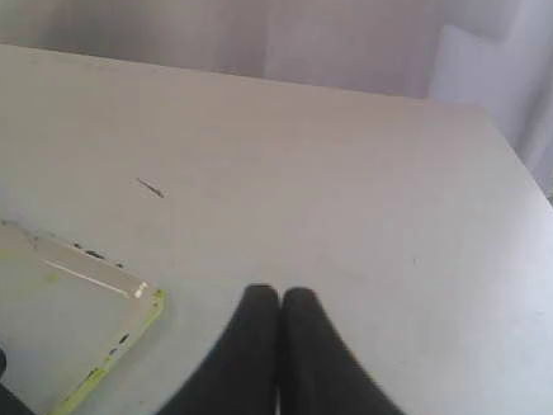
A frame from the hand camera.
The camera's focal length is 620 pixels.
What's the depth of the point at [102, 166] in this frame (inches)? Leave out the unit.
21.7
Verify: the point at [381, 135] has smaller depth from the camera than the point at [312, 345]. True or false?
false
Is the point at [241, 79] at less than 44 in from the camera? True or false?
true
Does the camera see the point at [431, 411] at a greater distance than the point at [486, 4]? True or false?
false
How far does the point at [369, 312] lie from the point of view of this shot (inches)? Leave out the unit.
17.1
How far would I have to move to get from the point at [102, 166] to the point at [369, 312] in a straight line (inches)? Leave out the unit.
10.6
